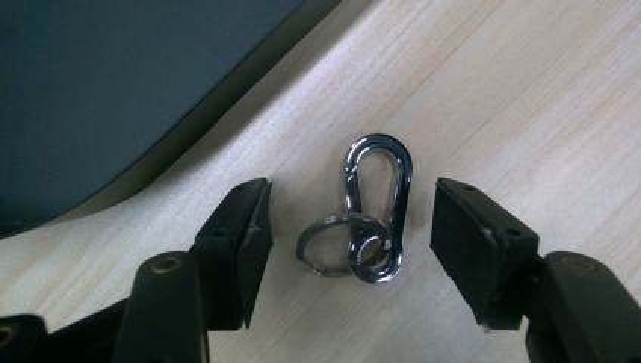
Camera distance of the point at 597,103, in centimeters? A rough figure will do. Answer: approximately 12 cm
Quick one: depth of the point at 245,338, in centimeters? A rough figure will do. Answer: approximately 11 cm
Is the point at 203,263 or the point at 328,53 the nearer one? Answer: the point at 203,263
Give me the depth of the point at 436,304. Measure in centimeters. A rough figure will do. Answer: approximately 12 cm
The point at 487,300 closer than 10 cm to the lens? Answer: yes
